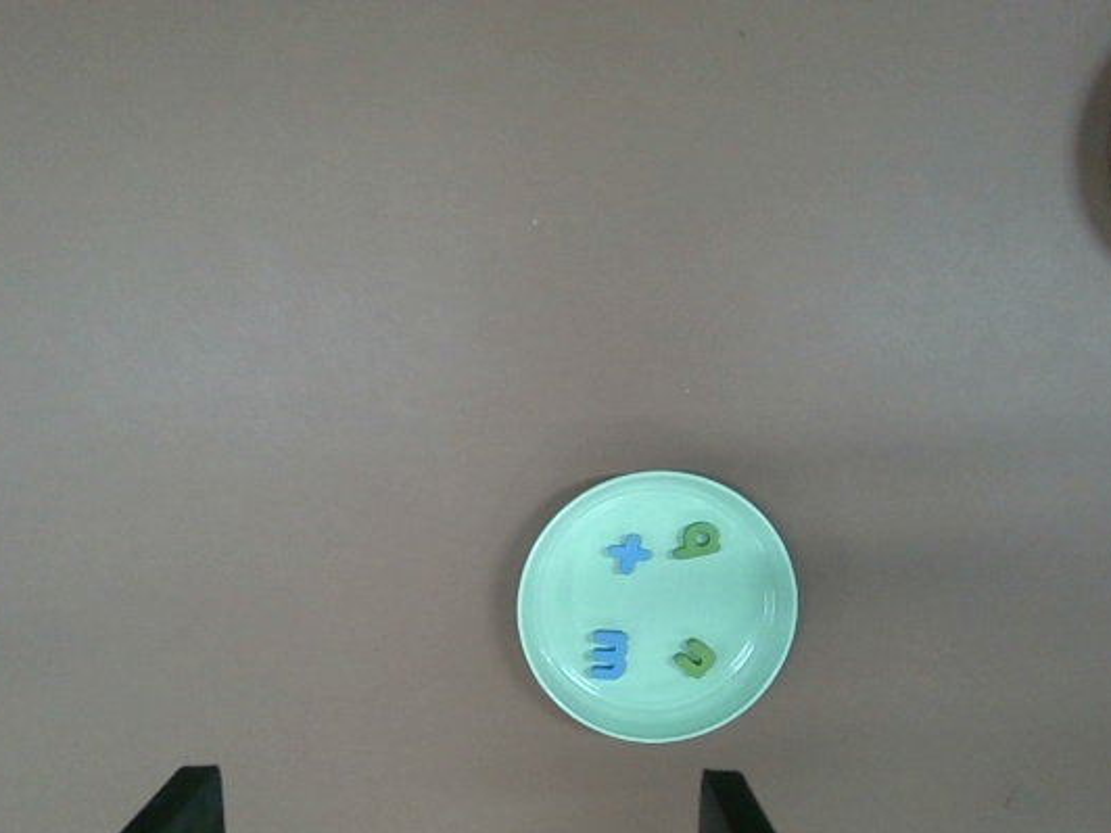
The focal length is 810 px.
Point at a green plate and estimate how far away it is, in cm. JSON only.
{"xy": [656, 585], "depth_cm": 60.0}
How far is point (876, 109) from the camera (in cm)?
56.2
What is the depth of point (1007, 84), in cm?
56.0
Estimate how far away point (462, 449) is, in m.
0.593
